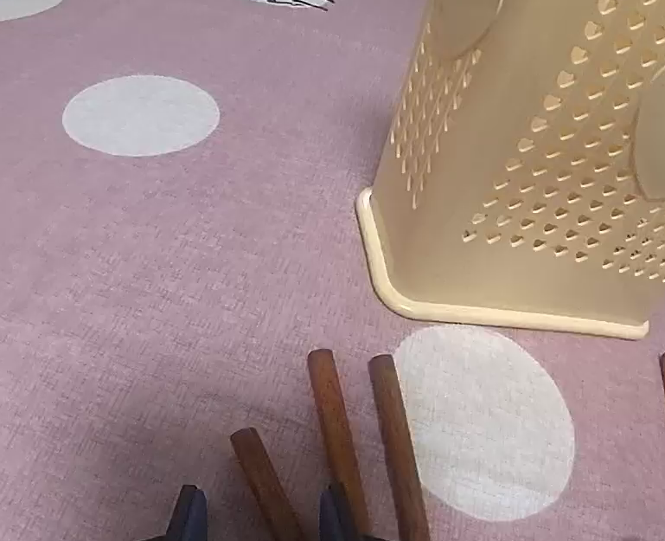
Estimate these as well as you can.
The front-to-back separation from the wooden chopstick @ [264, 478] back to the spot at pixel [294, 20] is 20.0 cm.
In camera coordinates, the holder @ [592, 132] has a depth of 12.1 cm.
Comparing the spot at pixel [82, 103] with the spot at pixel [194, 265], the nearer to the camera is the spot at pixel [194, 265].
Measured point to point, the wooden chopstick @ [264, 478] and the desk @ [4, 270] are 10.7 cm apart.
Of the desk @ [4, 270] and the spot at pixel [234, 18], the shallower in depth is the desk @ [4, 270].
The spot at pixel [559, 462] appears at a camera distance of 15.4 cm.
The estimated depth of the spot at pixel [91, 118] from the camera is 21.1 cm.
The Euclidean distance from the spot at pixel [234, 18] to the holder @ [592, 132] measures 25.8 cm.
